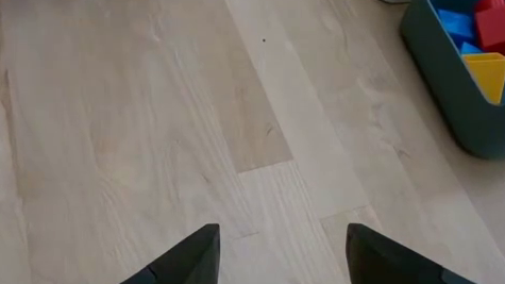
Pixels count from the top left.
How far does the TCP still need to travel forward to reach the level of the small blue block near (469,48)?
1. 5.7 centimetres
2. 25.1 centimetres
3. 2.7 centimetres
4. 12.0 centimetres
2.
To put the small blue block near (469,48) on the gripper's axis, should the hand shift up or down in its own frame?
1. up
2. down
1.
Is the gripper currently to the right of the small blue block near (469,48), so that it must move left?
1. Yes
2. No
2.
